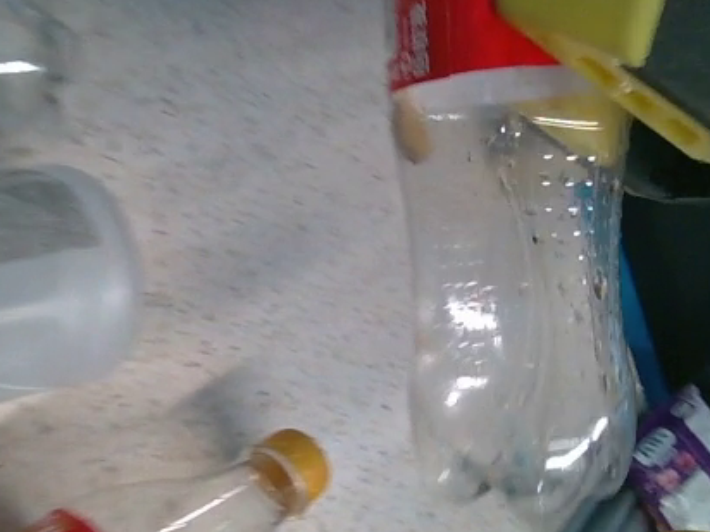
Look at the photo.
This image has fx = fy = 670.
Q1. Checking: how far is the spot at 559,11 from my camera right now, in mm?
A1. Looks like 153 mm.

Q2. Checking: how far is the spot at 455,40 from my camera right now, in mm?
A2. Looks like 169 mm.

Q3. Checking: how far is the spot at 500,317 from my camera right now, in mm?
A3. Looks like 183 mm.

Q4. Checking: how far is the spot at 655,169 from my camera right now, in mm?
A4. Looks like 220 mm.

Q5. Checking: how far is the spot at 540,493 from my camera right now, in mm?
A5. Looks like 179 mm.

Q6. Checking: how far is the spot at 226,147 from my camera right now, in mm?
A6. Looks like 307 mm.

